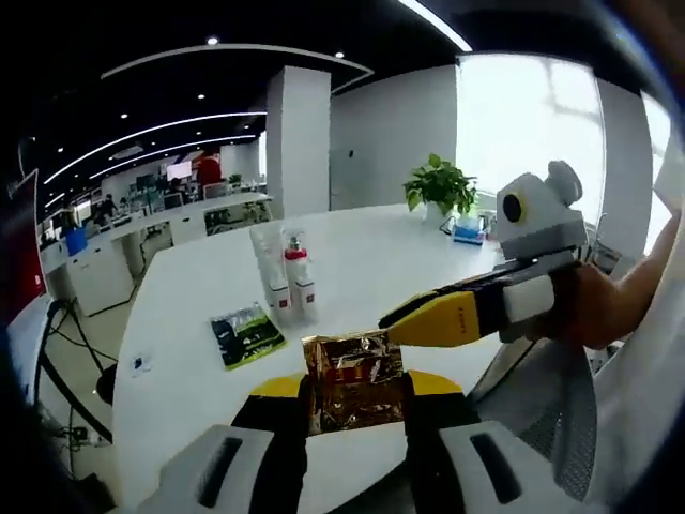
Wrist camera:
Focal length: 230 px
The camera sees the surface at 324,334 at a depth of 15 in.
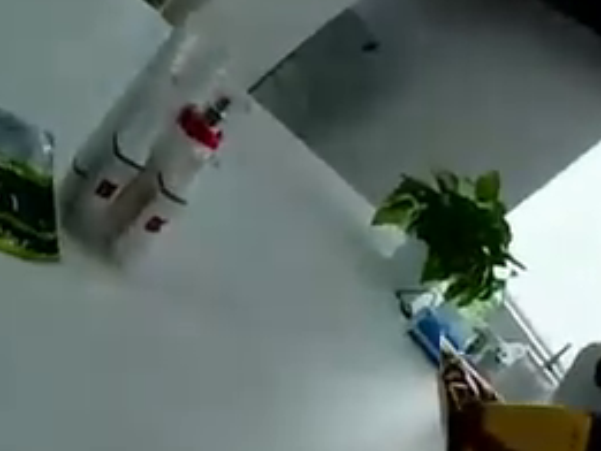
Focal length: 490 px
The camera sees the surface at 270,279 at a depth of 24 in.
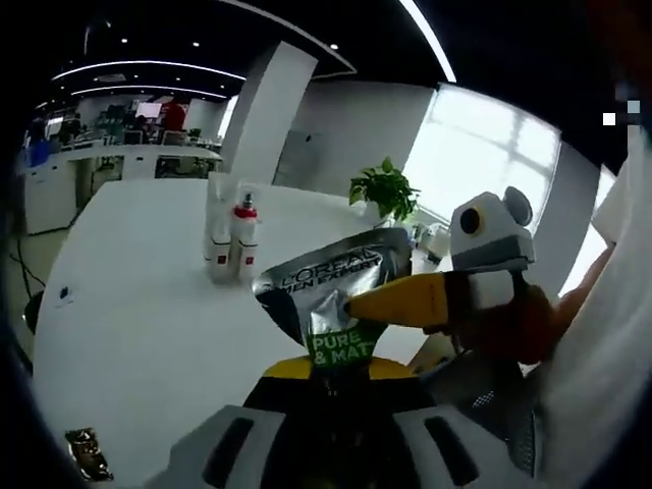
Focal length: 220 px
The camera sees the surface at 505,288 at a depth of 3 in.
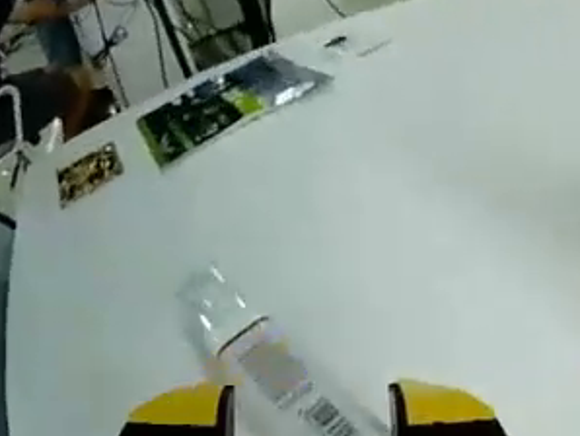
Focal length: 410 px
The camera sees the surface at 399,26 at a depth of 16 in.
